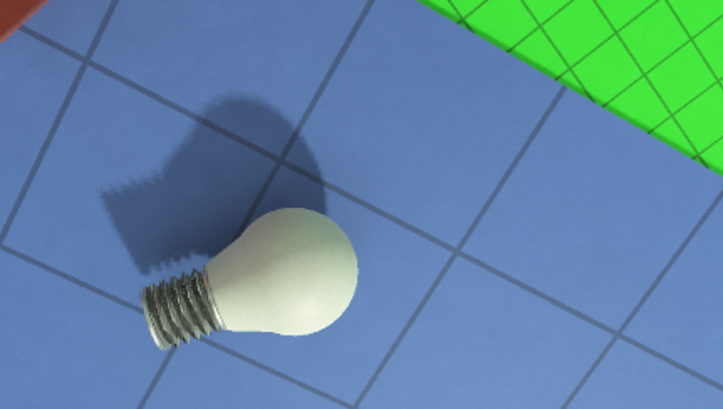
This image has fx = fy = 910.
distance camera the bulb seen at x=260, y=282
Reply in plain English.
From where the picture was taken, the bulb seen at x=260, y=282 is about 14.2 cm away.
How far is point x=61, y=230 from me, looking through this camera? Reply in plain English.
The photo places point x=61, y=230 at a depth of 15.4 cm.
Need depth of point x=187, y=56 from the camera. Reply in plain English.
Measured from the camera, point x=187, y=56 is 14.8 cm away.
Can you tell how far point x=212, y=218 is from the camera? Reply in plain English.
The camera is separated from point x=212, y=218 by 15.8 cm.
Would you say point x=384, y=4 sits under 7 cm away from the camera?
no
So how far away from us is point x=544, y=138 in this picture? Reply in plain English.
Point x=544, y=138 lies at roughly 16.3 cm from the camera.
